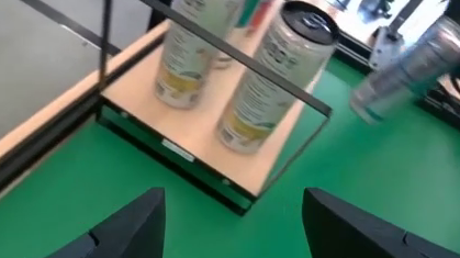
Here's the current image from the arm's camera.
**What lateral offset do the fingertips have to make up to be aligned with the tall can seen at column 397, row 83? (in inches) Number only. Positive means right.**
8.7

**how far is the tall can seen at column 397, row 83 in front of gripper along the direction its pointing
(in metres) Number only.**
0.321

